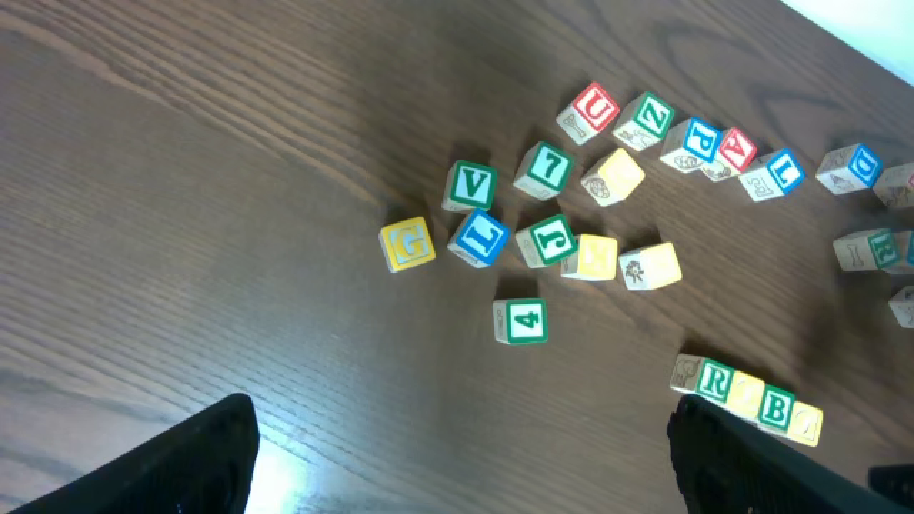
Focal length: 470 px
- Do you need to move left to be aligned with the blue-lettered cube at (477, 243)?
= No.
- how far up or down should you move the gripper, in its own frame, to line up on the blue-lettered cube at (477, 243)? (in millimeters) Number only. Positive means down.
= 60
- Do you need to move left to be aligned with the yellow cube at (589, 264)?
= No.
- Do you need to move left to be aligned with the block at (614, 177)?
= No.
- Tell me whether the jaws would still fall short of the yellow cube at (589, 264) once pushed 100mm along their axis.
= Yes.
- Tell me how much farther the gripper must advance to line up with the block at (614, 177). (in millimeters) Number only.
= 270
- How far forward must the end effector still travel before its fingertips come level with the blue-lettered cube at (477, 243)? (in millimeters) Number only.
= 222
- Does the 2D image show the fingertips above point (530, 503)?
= Yes.
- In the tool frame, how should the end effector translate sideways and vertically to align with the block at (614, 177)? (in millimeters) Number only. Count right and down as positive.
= [116, 28]
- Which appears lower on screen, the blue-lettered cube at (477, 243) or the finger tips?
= The finger tips.
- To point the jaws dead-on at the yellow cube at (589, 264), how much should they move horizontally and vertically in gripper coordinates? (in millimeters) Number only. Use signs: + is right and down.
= [94, 82]
